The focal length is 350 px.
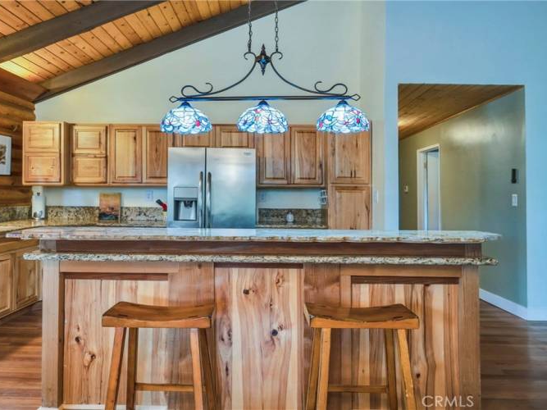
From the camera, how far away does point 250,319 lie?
182 cm

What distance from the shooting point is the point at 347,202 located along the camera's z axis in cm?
398

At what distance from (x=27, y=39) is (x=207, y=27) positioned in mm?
2023

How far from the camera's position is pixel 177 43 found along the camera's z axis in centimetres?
436

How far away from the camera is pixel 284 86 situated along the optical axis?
4541 millimetres

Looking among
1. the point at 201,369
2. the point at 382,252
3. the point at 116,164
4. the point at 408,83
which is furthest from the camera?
the point at 116,164

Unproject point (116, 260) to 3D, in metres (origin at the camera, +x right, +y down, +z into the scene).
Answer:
(-0.79, 0.28, 1.70)

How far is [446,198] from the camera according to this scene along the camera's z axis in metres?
4.95

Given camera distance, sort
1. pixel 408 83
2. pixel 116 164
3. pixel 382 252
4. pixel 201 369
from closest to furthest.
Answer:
1. pixel 201 369
2. pixel 382 252
3. pixel 408 83
4. pixel 116 164

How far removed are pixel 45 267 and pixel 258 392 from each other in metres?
1.28

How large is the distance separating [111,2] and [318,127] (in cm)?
249

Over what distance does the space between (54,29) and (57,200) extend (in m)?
2.17

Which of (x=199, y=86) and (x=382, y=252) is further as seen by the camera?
(x=199, y=86)

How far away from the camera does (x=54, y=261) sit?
1.74 m

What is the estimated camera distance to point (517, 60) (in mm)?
3494

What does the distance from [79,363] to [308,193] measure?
3.22m

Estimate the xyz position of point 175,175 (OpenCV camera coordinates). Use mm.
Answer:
(-1047, -311, 3685)

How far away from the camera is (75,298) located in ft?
5.86

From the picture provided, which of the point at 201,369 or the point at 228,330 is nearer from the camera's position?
the point at 201,369

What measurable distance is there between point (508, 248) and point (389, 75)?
2150mm

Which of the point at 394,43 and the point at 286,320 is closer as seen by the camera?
the point at 286,320

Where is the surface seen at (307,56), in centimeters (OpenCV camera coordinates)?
(43, -192, 459)

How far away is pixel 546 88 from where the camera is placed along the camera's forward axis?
3.50 m
